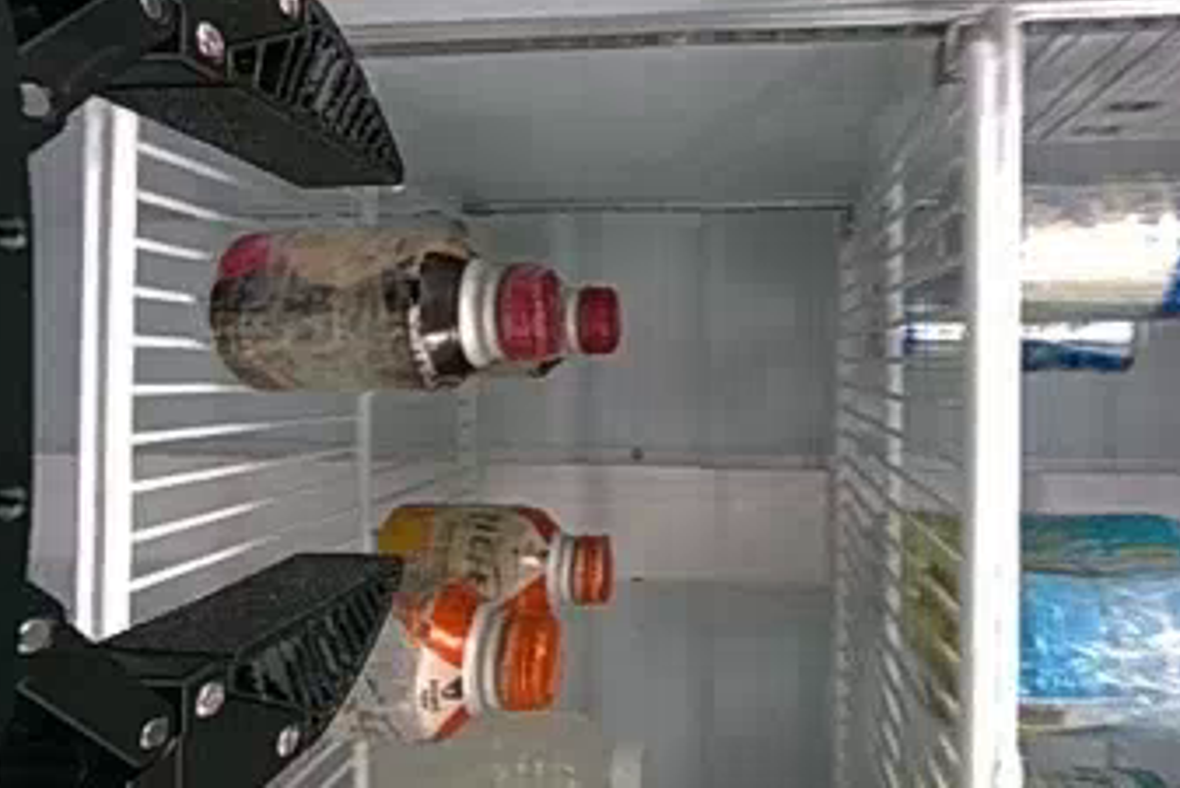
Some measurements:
Prompt: The red cap @ (530, 313) wider than 0.01 meters? Answer yes or no.
Response: Yes.

Prompt: Which way, up or down in the image, would the bottle @ (495, 548) have to slide to end up at the red cap @ (530, 313)?
Response: up

